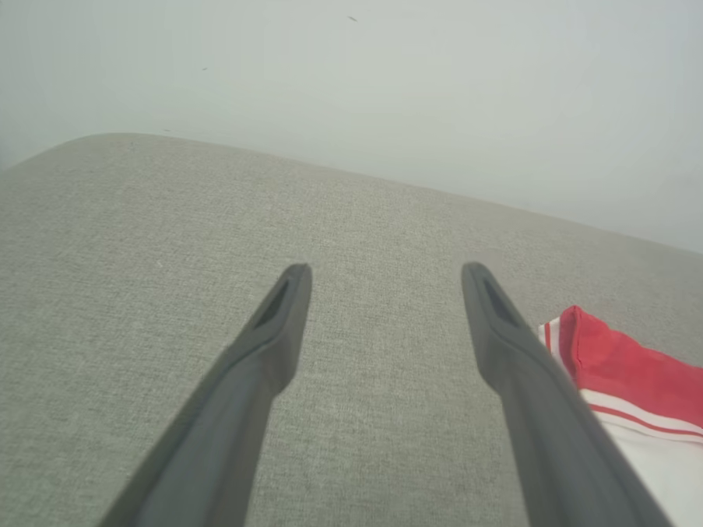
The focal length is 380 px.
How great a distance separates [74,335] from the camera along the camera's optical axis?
0.742 ft

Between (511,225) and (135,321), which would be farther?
(511,225)

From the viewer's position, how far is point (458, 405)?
222mm

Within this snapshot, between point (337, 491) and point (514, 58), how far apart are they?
59.5 cm

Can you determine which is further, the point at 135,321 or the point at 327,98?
the point at 327,98

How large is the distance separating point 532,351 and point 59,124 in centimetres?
81.3

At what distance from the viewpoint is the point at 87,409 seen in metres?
0.196

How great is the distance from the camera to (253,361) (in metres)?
0.076

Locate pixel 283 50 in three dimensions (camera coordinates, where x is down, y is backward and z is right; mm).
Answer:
(-312, -559, -98)

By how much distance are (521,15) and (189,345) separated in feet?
1.913

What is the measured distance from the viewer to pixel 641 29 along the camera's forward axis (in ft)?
1.590

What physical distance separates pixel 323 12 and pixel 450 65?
0.644ft

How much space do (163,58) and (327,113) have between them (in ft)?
0.818

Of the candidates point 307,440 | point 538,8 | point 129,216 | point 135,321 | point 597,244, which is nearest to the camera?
point 307,440

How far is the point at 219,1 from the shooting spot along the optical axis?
53.1 centimetres

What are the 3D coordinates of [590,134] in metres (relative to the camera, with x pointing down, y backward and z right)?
(-0.217, -0.578, 0.398)

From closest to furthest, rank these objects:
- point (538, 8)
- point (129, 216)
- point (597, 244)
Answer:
1. point (129, 216)
2. point (597, 244)
3. point (538, 8)

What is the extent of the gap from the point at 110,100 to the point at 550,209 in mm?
762

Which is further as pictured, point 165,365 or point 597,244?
point 597,244

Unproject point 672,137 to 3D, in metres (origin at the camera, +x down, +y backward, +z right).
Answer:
(-0.216, -0.567, 0.547)

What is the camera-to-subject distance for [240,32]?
551 millimetres

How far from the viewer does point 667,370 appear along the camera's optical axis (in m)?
0.245

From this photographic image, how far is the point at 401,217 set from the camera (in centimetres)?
39.0
